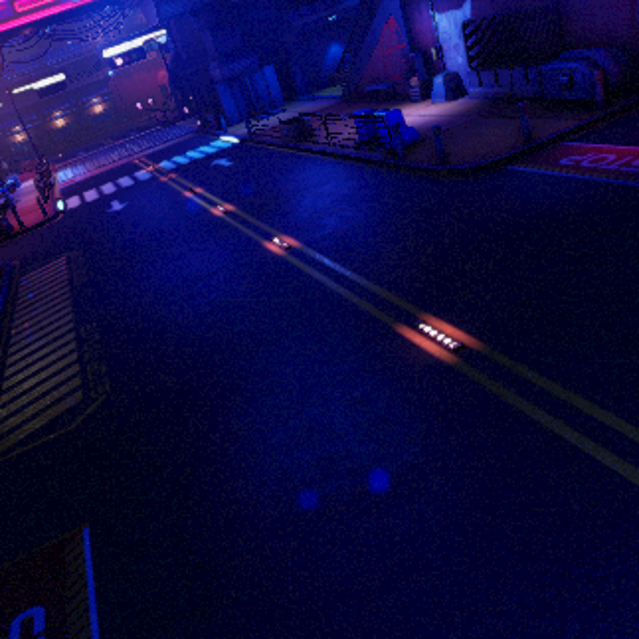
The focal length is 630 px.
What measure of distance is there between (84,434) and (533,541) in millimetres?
7494

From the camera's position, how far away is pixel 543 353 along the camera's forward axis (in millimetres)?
8992

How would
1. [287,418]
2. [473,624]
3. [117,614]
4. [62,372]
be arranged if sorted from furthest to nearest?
[62,372], [287,418], [117,614], [473,624]

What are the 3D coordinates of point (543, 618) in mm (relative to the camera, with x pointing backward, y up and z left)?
(-5531, -2541, -1877)

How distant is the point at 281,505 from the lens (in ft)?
25.1

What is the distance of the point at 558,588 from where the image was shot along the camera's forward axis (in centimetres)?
574

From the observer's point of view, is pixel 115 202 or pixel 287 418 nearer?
pixel 287 418

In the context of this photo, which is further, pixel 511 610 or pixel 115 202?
pixel 115 202

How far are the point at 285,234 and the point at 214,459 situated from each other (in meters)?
9.52

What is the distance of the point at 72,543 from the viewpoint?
809cm

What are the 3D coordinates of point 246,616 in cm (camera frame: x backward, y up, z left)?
(-634, -300, 76)

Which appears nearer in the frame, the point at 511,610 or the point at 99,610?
the point at 511,610

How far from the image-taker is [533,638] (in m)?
5.40

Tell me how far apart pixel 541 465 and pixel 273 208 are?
1456 cm

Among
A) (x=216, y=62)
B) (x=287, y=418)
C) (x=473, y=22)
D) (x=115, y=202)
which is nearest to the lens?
(x=287, y=418)

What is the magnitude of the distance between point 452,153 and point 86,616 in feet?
52.2

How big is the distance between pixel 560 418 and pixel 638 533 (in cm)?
185

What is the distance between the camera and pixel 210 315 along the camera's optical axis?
13.7m

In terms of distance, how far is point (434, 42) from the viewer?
26901mm

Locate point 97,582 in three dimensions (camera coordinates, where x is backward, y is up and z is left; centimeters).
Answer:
(-732, -312, 265)

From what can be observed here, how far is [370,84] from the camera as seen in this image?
107 feet

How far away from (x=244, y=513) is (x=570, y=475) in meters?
3.73

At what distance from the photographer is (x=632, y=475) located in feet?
21.8
